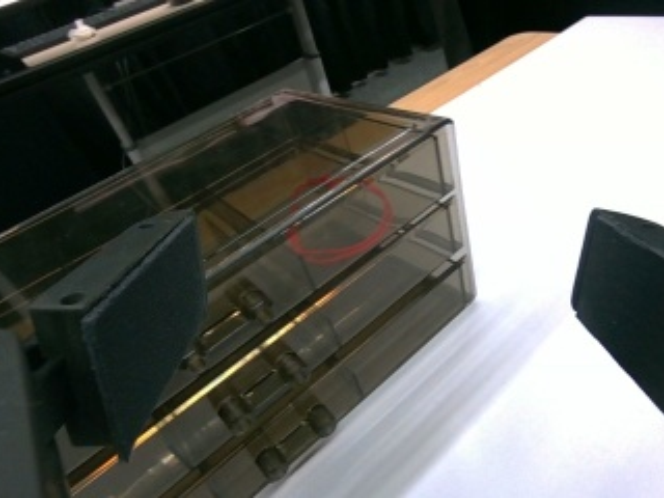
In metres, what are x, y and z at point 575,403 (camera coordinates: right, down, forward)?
(0.102, 0.065, 0.181)

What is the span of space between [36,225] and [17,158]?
1.532 m

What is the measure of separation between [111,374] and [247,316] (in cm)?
8.4

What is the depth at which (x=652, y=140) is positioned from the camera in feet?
1.017

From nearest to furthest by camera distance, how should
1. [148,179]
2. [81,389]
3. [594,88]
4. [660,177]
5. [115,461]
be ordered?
[81,389] < [115,461] < [148,179] < [660,177] < [594,88]

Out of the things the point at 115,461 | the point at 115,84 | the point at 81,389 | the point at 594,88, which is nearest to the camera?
the point at 81,389

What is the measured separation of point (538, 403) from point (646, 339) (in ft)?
0.405

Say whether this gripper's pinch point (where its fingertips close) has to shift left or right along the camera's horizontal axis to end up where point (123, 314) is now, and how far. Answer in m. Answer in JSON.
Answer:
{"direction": "left", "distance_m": 0.044}

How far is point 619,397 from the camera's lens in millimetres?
178

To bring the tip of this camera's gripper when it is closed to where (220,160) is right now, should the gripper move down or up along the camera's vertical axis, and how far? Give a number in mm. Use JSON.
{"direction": "up", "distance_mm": 45}

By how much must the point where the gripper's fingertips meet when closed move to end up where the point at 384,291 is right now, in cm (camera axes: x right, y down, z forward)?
(1.2, 2.3, 8.7)

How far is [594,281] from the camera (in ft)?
0.301

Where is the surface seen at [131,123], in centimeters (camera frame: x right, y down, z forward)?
(-65.0, -41.0, 150.6)

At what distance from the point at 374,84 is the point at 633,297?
2.243 metres

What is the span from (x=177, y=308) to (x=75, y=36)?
1212 mm

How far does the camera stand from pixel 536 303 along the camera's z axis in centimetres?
22.7

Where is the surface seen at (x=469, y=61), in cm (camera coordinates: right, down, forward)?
(18.0, -24.4, 57.4)

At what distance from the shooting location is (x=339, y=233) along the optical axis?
170mm

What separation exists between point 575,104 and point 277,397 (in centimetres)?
36.4

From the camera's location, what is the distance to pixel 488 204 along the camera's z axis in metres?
0.305

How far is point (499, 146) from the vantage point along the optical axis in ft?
1.188

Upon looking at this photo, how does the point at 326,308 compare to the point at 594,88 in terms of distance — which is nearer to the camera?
the point at 326,308

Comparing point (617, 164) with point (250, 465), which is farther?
point (617, 164)

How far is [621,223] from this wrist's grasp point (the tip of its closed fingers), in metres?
0.051

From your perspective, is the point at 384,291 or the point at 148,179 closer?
the point at 384,291

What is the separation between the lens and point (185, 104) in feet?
5.242

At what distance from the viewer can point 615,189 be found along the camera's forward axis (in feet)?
0.915
